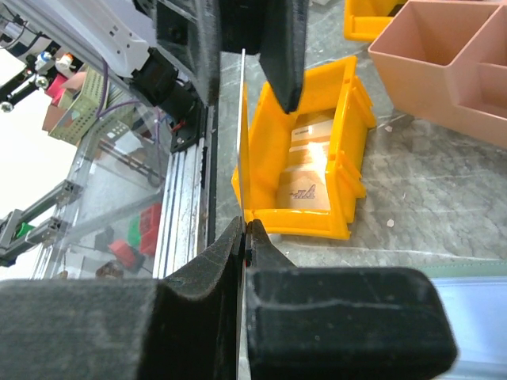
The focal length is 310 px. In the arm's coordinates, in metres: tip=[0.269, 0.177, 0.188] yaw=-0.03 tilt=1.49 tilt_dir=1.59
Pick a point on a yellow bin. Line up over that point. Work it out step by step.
Yellow bin: at (349, 112)
Going straight down, the gripper lands at: (374, 301)
Error right in the image ≈ 0.030 m (as if seen from straight overhead; perspective puts the point's pixel left of the landing spot)
Error up in the image ≈ 0.161 m
Image right, in the arm's axes = (cos(yaw), sin(yaw)) = (cos(-0.03), sin(-0.03)) = (1.000, -0.030)
Image up, in the arm's axes = (-sin(yaw), cos(yaw)) = (0.030, 1.000)
Move = error right · image right + error up · image up = 0.030 · (1.000, -0.030) + 0.161 · (0.030, 1.000) = (0.035, 0.160) m
Goal = tip + move = (0.269, 0.177) + (0.035, 0.160) = (0.304, 0.337) m
Length of the move = √(0.035² + 0.160²) = 0.164 m
Lined up before moving (within 0.02 m)? 0.164 ≥ 0.02, so no
